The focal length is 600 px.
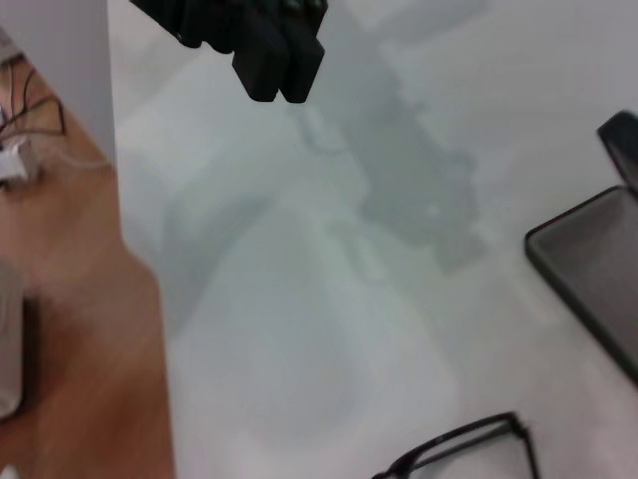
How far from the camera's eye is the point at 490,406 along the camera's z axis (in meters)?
0.30

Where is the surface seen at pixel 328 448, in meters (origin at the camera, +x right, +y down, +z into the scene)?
(0.001, 0.107, 0.312)

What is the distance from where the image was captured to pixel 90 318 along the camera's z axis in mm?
1269

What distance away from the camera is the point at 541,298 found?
324mm

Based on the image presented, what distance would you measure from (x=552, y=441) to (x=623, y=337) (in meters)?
0.06

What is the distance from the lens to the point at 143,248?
411mm

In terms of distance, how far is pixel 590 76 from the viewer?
390mm

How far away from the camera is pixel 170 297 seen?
38.5 centimetres

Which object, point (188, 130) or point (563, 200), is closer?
point (563, 200)

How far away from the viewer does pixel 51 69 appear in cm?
76.3

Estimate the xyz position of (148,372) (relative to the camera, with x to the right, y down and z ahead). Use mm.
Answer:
(-337, 249, 1151)

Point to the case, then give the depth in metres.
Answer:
[596,281], 0.309 metres

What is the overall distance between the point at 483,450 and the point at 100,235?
49.59 inches

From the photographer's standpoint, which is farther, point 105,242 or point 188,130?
point 105,242

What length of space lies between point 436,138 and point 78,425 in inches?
38.71

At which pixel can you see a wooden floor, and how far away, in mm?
[70,329], 1266 mm

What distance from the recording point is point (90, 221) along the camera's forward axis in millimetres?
1430

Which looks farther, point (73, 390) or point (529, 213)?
point (73, 390)

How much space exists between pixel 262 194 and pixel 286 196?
0.058ft
